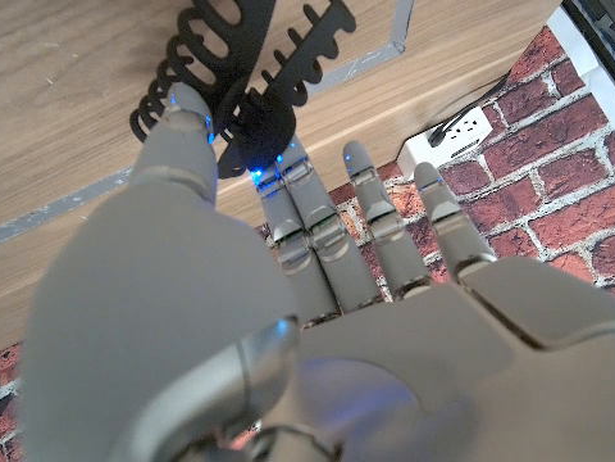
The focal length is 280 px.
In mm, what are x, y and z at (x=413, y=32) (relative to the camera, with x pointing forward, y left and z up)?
(251, -95, 162)

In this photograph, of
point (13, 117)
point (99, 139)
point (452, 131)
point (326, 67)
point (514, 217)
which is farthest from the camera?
point (514, 217)

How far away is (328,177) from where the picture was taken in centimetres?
46.1

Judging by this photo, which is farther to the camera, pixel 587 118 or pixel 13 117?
pixel 587 118

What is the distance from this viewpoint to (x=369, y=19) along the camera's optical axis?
220mm

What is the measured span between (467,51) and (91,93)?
34.9 cm

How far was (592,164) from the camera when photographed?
44.2 centimetres

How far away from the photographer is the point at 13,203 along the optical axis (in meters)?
0.240

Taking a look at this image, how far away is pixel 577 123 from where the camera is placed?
45.4 centimetres

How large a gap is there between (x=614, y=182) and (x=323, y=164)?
0.475 meters

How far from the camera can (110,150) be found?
0.233m

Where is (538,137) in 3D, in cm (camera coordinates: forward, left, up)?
(47.4, -40.6, 15.0)

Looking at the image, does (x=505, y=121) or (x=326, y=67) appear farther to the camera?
(x=505, y=121)

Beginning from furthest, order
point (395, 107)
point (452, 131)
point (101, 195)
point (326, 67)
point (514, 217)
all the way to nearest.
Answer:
point (514, 217), point (452, 131), point (395, 107), point (101, 195), point (326, 67)

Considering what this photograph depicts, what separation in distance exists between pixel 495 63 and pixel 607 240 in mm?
332

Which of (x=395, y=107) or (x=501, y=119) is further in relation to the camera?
(x=501, y=119)

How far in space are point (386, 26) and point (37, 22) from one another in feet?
0.719

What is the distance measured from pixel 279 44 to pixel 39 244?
29.4 centimetres

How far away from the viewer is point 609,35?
119.2 centimetres

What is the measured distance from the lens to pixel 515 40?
0.331 meters

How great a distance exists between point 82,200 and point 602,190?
70.4cm

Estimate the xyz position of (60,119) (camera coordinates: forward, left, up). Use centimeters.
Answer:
(19.4, 15.5, 6.4)

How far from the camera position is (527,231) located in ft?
1.543
